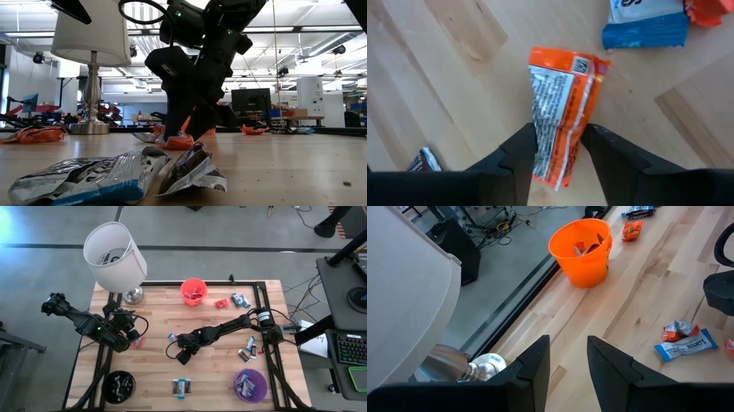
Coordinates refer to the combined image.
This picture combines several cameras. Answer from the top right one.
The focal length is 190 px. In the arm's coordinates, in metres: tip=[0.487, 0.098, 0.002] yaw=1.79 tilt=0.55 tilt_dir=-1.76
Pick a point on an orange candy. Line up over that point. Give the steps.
Orange candy: pixel (559, 163)
Spot straight below the gripper: (567, 133)
Offset right in the image ≈ 0.002 m
Offset up in the image ≈ -0.012 m
Image right, in the arm's axes = (cos(yaw), sin(yaw)) = (cos(1.79), sin(1.79)) = (-0.217, 0.976)
Image up, in the arm's axes = (-sin(yaw), cos(yaw)) = (-0.976, -0.217)
Move = offset right × image right + offset up × image up = 0.002 × (-0.217, 0.976) + (-0.012) × (-0.976, -0.217) = (0.011, 0.005) m
New position = tip + move = (0.487, 0.098) + (0.011, 0.005) = (0.498, 0.103) m
Distance to move = √(0.011² + 0.005²) = 0.012 m
Lined up before the move (within 0.02 m)? 0.012 < 0.02, so yes
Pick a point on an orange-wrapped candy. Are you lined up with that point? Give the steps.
Orange-wrapped candy: pixel (561, 97)
Spot straight below the gripper: (567, 133)
Offset right in the image ≈ 0.004 m
Offset up in the image ≈ 0.024 m
Image right, in the arm's axes = (cos(yaw), sin(yaw)) = (cos(1.79), sin(1.79)) = (-0.217, 0.976)
Image up, in the arm's axes = (-sin(yaw), cos(yaw)) = (-0.976, -0.217)
Move = offset right × image right + offset up × image up = 0.004 × (-0.217, 0.976) + 0.024 × (-0.976, -0.217) = (-0.024, -0.001) m
New position = tip + move = (0.487, 0.098) + (-0.024, -0.001) = (0.463, 0.097) m
Distance to move = √((-0.024)² + (-0.001)²) = 0.024 m
Lined up (within 0.02 m)? 0.024 ≥ 0.02, so no
